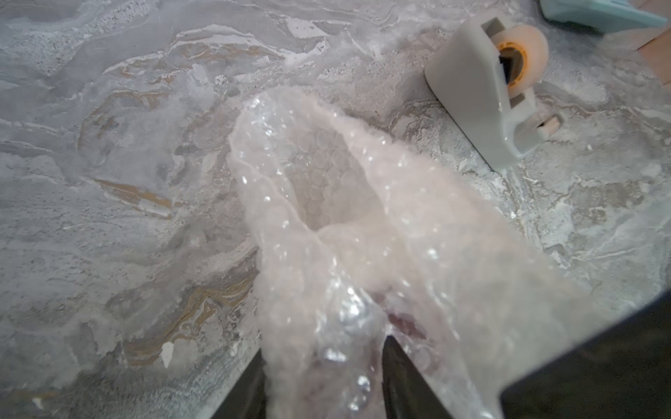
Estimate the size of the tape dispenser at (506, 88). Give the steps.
Actual span ≈ 10.7 cm
Opposite edges: (460, 26), (545, 140)
Span in pixels = sqrt((545 - 460)^2 + (140 - 26)^2) = 142 px
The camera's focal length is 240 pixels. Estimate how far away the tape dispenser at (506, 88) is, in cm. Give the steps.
Depth = focal length * actual span / span in pixels = 240 * 10.7 / 142 = 18.1 cm
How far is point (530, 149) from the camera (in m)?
0.191
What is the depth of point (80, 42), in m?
0.164
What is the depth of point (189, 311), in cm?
14.5
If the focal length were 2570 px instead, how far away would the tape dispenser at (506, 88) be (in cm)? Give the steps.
Depth = focal length * actual span / span in pixels = 2570 * 10.7 / 142 = 193.7 cm
